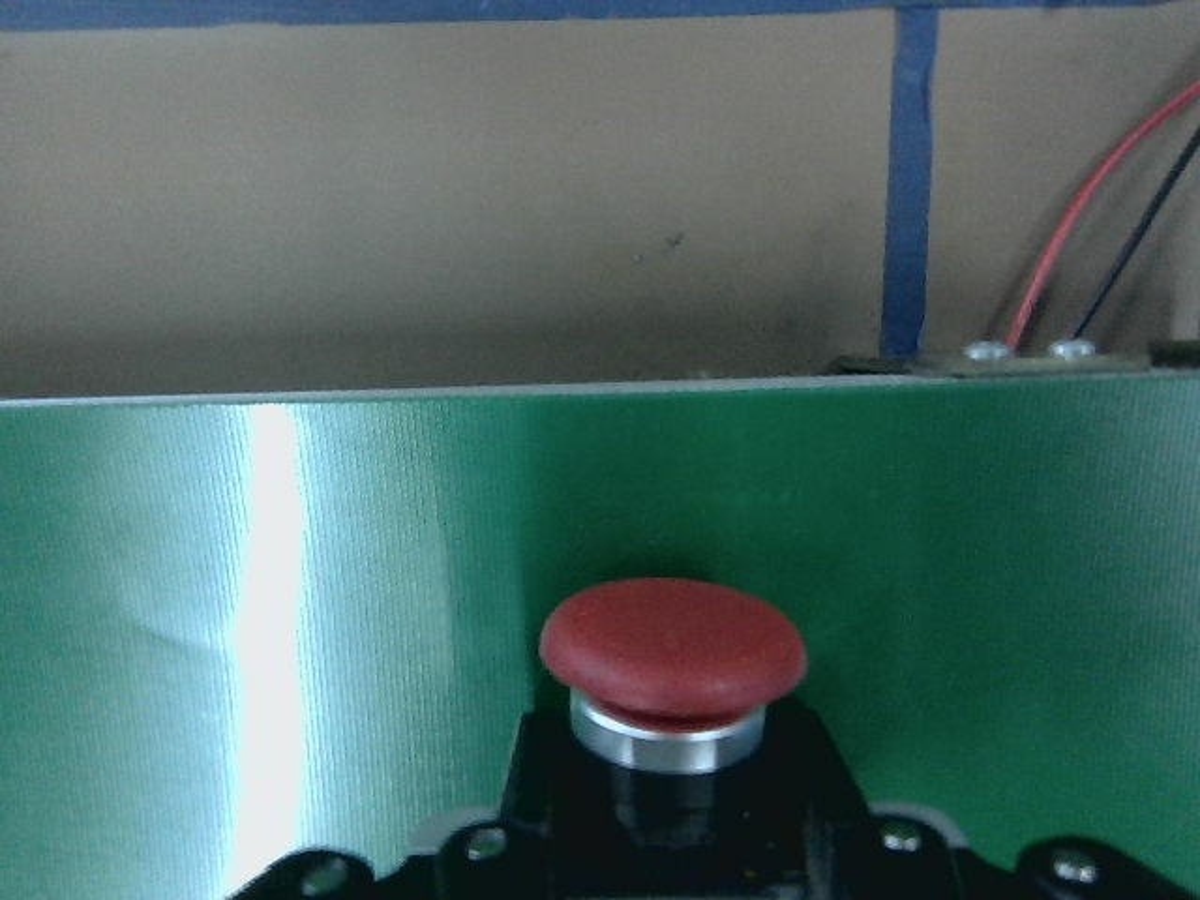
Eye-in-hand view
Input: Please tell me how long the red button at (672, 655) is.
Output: 4.2 cm
